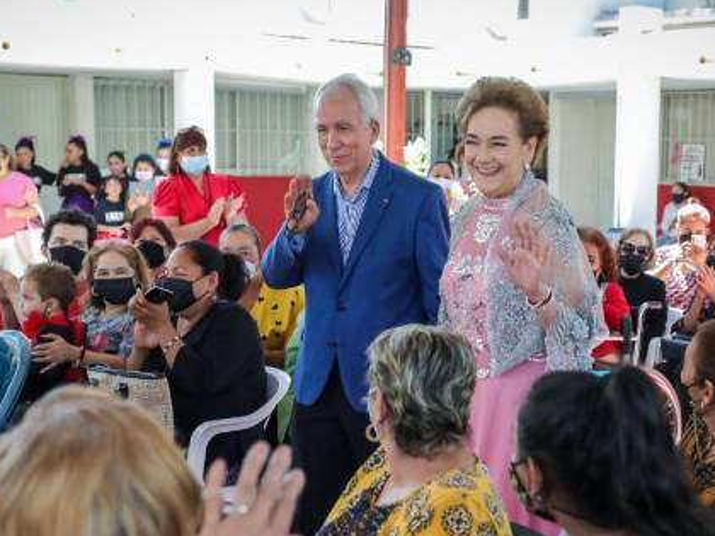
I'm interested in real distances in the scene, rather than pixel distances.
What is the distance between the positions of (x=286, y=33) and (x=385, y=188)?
48.6 ft

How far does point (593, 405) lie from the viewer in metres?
2.31

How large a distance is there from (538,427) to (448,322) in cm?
147

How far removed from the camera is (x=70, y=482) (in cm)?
161

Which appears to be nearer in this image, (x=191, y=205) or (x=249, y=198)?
(x=191, y=205)

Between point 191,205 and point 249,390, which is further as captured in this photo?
point 191,205

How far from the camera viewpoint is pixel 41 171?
49.8 ft

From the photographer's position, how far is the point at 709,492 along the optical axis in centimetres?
315

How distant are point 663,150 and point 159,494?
21484 millimetres

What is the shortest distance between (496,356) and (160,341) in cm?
131

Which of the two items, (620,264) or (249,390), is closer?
(249,390)

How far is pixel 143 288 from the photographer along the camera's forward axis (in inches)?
203

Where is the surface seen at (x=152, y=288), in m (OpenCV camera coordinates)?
(-0.71, 0.07, 4.51)

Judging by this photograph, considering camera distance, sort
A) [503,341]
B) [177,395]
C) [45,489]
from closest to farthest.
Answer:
1. [45,489]
2. [503,341]
3. [177,395]

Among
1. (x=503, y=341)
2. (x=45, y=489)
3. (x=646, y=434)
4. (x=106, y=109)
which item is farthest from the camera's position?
(x=106, y=109)

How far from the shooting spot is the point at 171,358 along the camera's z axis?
443 cm

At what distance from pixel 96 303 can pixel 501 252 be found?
2.24 meters

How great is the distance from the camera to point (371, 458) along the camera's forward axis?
303cm

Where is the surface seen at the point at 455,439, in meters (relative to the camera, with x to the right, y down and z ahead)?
(0.21, 0.36, 2.76)

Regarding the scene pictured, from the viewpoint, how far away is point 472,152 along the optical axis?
3670 millimetres

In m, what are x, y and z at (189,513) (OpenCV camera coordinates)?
(-0.22, 0.32, 1.71)

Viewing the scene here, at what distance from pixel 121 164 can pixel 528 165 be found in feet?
38.9

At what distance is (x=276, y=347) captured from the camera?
5.97 meters
